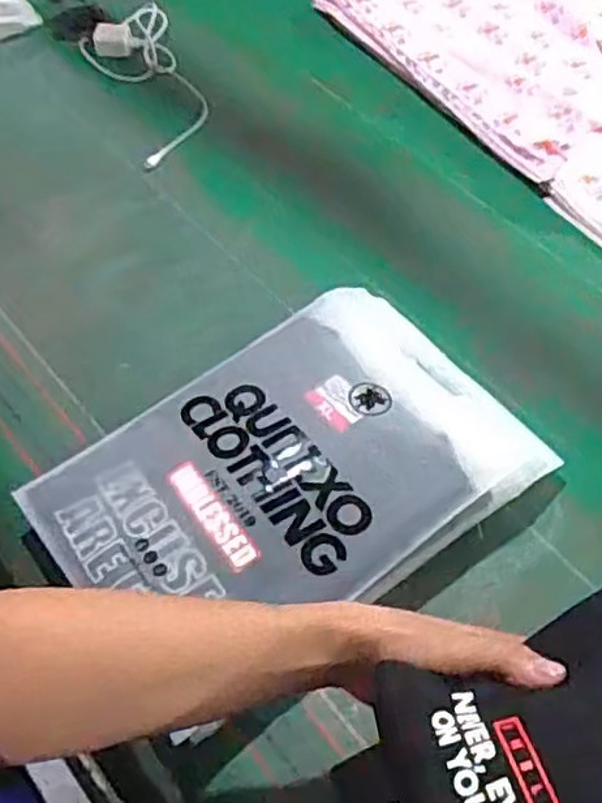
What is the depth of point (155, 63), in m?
0.948
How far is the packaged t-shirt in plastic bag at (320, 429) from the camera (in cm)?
63.9
